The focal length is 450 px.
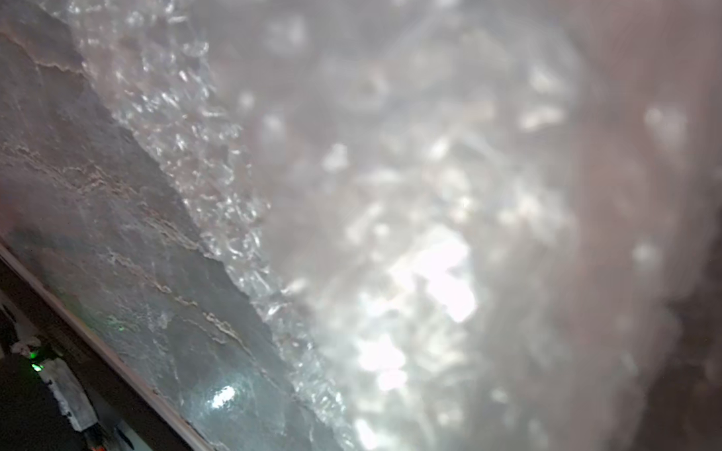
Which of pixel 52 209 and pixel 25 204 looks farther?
pixel 25 204

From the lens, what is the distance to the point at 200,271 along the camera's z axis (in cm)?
15.1

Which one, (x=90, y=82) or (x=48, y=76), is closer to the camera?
(x=90, y=82)

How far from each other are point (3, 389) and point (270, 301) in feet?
0.624

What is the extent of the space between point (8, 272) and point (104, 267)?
13.0 centimetres

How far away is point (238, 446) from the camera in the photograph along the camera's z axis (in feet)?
0.575

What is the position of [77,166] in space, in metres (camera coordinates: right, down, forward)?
(-0.099, -0.018, 0.190)

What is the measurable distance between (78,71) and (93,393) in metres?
0.148

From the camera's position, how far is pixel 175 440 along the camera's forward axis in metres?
0.212

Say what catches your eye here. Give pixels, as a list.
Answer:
- wrap (447, 274)

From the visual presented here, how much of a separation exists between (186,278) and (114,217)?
42mm

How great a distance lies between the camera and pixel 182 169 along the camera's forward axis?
0.434 ft

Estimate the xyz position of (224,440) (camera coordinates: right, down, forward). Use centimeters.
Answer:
(-5.2, 7.9, 18.2)

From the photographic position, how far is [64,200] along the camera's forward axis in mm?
211

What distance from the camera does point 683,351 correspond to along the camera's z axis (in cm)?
5.9

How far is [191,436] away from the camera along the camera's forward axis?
0.203 m

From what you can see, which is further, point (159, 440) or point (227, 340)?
point (159, 440)

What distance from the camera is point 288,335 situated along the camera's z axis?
4.92 inches
